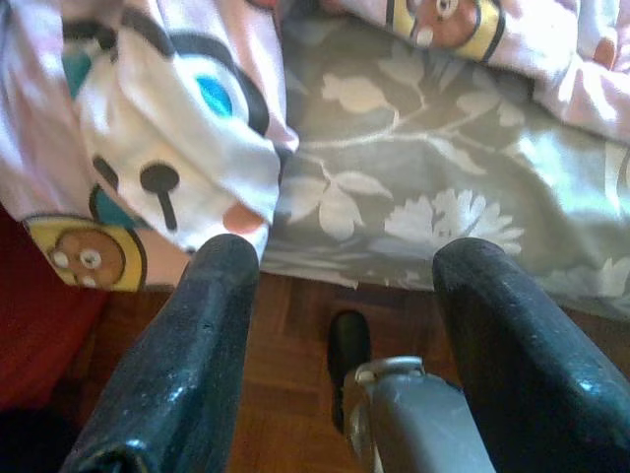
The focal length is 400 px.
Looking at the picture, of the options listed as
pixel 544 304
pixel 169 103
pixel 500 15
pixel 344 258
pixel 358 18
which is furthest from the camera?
pixel 344 258

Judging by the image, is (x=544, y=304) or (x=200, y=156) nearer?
(x=544, y=304)

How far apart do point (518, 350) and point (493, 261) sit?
24 millimetres

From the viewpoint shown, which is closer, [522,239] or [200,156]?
[200,156]

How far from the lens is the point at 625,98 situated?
0.802 ft

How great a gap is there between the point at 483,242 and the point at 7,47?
275 millimetres

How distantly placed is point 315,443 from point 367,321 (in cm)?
22.7

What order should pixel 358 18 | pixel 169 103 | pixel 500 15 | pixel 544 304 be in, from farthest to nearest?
pixel 358 18, pixel 500 15, pixel 169 103, pixel 544 304

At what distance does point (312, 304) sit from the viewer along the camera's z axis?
691 millimetres

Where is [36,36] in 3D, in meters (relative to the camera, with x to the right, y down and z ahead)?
(-0.156, -0.110, 0.217)

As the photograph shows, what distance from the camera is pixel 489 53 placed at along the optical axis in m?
0.221

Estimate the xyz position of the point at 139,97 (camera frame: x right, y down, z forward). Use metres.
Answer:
(-0.083, -0.065, 0.183)

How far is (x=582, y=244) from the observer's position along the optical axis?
278 millimetres

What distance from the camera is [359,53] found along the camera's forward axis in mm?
255

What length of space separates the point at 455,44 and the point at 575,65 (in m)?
0.087

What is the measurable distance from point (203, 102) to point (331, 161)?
10.0cm

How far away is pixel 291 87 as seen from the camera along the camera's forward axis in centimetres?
25.3

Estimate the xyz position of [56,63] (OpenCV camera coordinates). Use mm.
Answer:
(-145, -95, 217)

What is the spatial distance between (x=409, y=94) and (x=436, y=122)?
2.6 cm

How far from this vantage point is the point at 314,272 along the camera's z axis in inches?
14.89

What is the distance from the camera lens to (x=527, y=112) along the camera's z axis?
0.255 meters

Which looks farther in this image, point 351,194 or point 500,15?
point 351,194

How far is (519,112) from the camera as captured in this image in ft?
0.837
